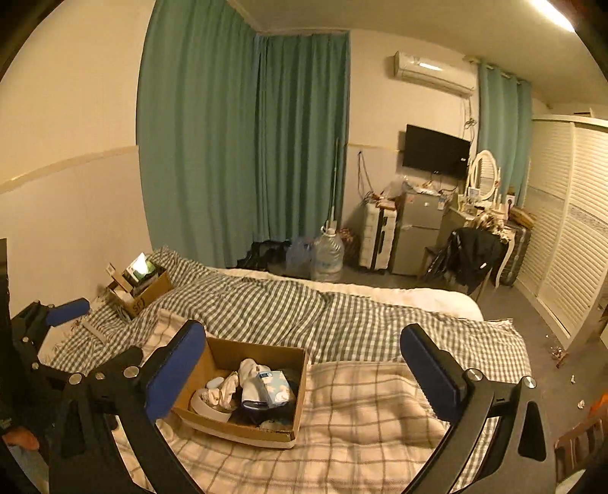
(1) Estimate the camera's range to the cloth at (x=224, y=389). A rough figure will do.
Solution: 0.4 metres.
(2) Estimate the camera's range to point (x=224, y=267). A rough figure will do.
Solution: 1.9 metres.
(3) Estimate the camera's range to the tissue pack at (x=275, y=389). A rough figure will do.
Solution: 0.4 metres.
